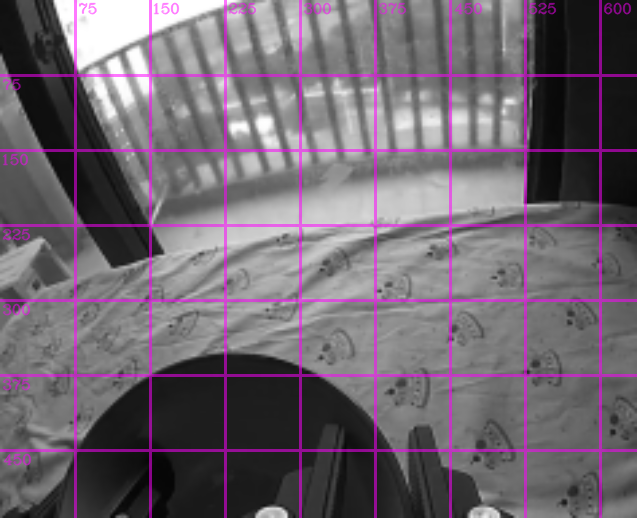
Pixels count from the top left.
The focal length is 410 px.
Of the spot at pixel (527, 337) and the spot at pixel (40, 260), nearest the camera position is the spot at pixel (527, 337).
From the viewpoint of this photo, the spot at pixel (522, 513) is 21 cm away.
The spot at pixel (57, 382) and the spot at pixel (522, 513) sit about 52 cm from each other.
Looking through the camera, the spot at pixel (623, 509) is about 19 cm away.
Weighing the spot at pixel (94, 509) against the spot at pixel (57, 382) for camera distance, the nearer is the spot at pixel (94, 509).
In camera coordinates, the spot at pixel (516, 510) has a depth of 21 cm.
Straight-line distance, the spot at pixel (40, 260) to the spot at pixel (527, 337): 177 cm.
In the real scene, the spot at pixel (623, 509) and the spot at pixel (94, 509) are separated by 32 cm, point to point.
